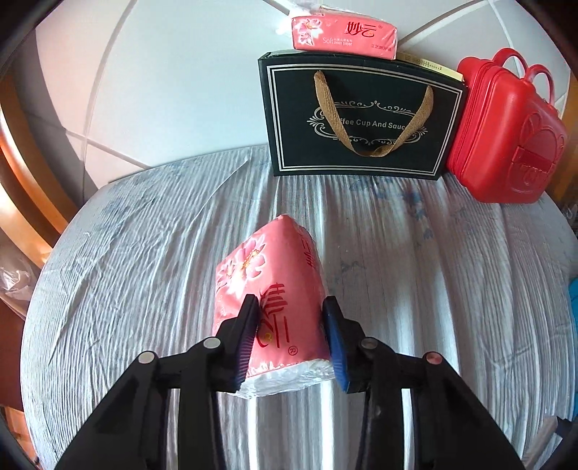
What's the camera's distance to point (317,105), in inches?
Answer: 9 in
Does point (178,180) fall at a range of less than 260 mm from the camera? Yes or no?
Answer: no
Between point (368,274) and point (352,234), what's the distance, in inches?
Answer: 2 in
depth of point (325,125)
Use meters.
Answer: 0.25 m
